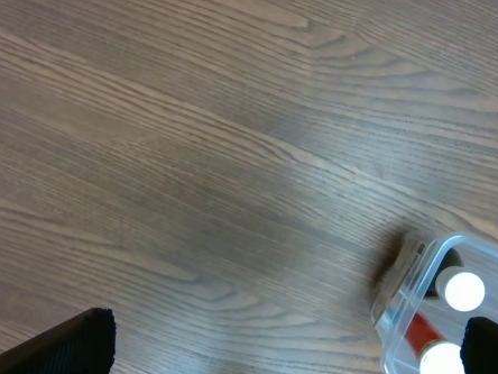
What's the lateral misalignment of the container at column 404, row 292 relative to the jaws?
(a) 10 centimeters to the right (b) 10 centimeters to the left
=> (a)
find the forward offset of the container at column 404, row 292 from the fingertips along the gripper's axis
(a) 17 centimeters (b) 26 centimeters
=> (a)
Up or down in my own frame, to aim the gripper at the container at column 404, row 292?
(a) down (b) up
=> (a)
